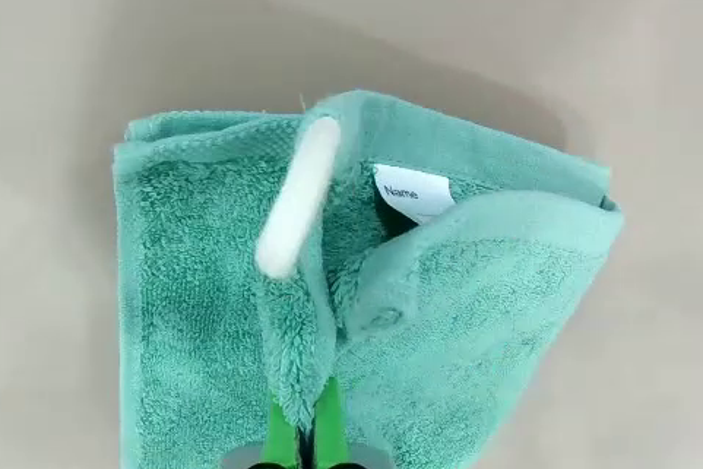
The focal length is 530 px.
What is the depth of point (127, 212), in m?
0.17
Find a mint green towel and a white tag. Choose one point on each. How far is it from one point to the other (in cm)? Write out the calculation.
Mint green towel: at (433, 319), depth: about 17.4 cm
White tag: at (420, 195), depth: about 16.2 cm
Gap across the image: about 4.1 cm
Depth gap = 17.4 - 16.2 = 1.2 cm
Distance = sqrt(gap across the image^2 + depth gap^2) = sqrt(4.1^2 + 1.2^2) = 4.3 cm
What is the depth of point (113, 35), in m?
0.15
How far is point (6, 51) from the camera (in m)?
0.14
